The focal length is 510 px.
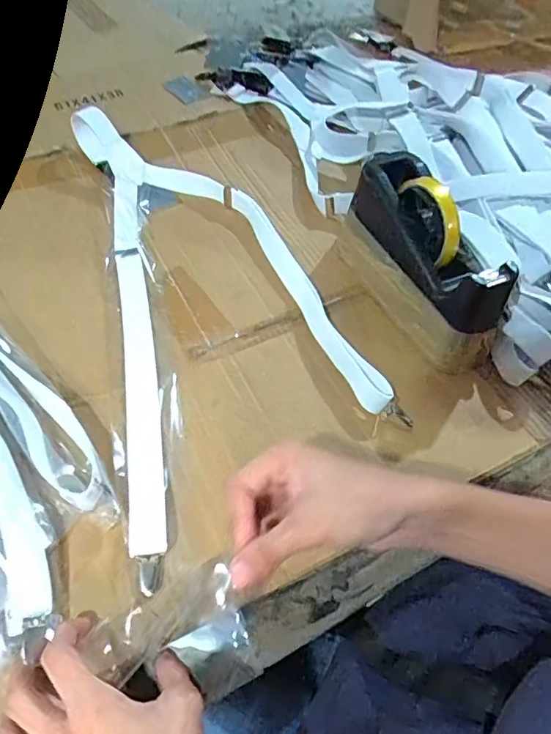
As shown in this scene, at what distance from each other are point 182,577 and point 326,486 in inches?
5.64

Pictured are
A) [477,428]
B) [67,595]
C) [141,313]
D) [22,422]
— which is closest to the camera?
[67,595]

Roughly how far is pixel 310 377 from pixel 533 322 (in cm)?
21.1

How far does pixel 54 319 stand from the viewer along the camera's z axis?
494 mm

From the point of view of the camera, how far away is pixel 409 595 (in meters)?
0.432

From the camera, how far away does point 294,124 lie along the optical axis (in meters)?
0.674

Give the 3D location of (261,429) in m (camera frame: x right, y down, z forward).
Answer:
(-0.012, 0.055, 0.447)

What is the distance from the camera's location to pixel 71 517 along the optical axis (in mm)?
373

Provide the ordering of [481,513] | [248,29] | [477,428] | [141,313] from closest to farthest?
1. [481,513]
2. [477,428]
3. [141,313]
4. [248,29]

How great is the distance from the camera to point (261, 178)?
25.18 inches

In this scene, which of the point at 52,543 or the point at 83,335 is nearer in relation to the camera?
the point at 52,543

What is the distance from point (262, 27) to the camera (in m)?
0.828

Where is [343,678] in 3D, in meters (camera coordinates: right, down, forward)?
(0.054, 0.250, 0.411)

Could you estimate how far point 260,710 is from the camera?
1.400ft

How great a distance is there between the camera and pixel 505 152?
1.889ft

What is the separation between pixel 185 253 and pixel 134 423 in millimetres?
216

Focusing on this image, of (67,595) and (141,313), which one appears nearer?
(67,595)

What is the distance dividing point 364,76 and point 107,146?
35.7 centimetres

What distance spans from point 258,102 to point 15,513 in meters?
0.594

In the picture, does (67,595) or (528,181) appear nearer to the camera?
(67,595)

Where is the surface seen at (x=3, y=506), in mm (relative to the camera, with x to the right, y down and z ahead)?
(-189, 97, 356)

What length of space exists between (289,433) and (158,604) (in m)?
0.169

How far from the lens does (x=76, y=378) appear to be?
0.453 m
